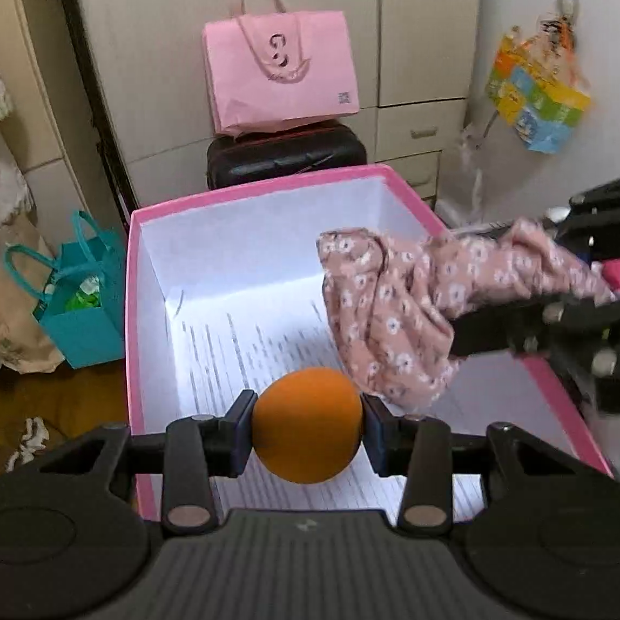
Question: Should the robot plan a wider path for the orange soft ball at (306, 421) than for the pink paper bag at (276, 70)?
Answer: No

Question: Which of the orange soft ball at (306, 421) or the pink paper bag at (276, 70) would need the larger backdrop to be photographed in full?
Answer: The pink paper bag

